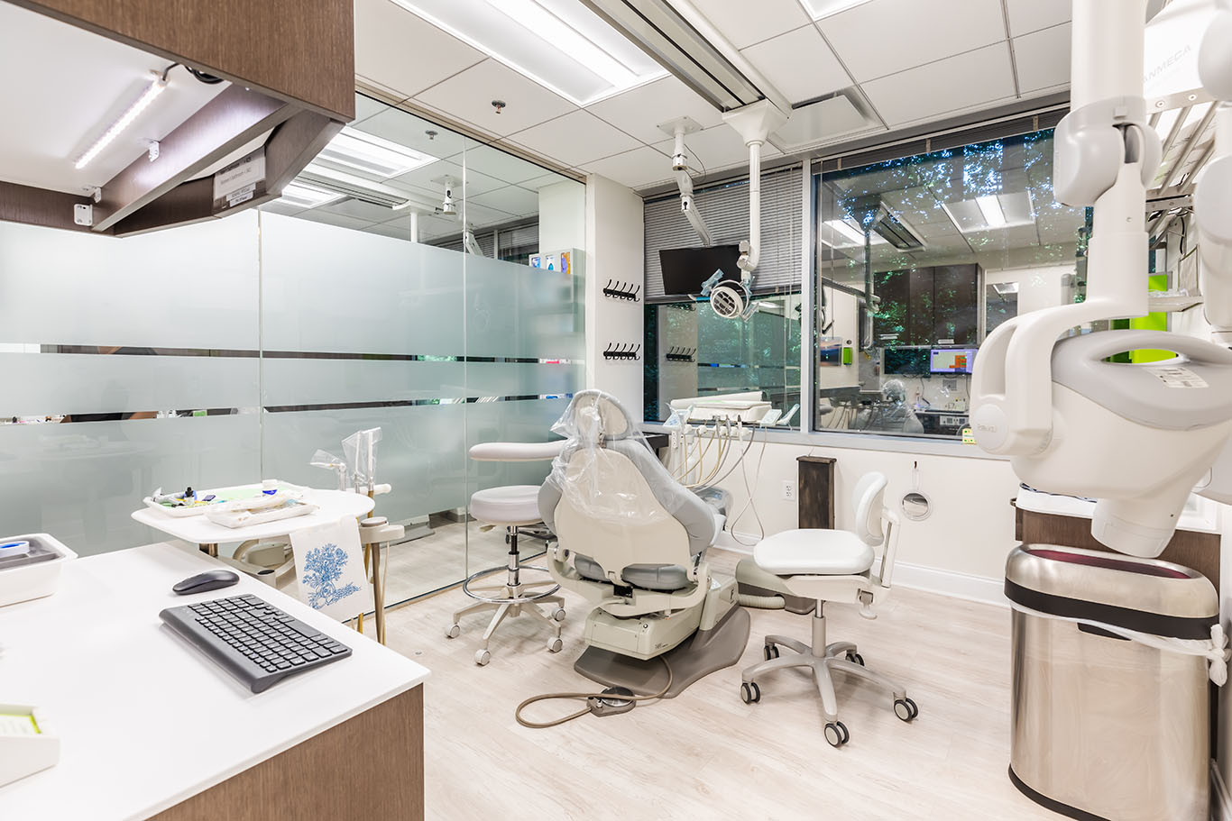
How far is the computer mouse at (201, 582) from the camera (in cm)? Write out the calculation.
Edge pixels: (172, 590), (238, 575)
Real span ≈ 15.1 cm
Apparent span = √((238 − 172)² + (590 − 575)²) = 68 px
Focal length ≈ 580 px
Distance = focal length × real span / apparent span = 580 × 15.1 / 68 = 128.8 cm
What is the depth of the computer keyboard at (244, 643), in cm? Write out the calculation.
Edge pixels: (160, 613), (351, 653)
Real span ≈ 33.5 cm
Apparent span = √((351 − 160)² + (653 − 613)²) = 195 px
Distance = focal length × real span / apparent span = 580 × 33.5 / 195 = 99.6 cm
